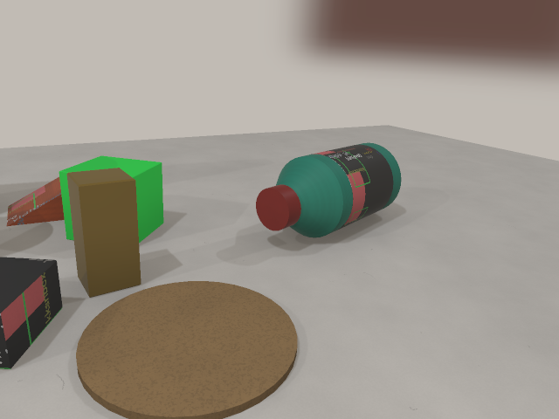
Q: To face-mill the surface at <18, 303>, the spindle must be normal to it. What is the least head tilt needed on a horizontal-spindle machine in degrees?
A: 1
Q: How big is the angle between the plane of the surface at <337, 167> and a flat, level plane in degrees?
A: 33
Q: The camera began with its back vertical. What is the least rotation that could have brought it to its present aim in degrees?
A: 20
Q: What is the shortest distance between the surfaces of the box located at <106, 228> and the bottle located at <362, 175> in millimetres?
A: 88
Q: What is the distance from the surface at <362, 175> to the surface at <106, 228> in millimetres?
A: 185
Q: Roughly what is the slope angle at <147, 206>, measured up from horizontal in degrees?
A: 90
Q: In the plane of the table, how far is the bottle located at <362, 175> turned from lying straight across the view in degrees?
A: 50
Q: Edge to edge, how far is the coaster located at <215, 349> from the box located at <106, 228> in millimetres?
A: 11
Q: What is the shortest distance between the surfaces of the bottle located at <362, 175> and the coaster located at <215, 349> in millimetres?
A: 58
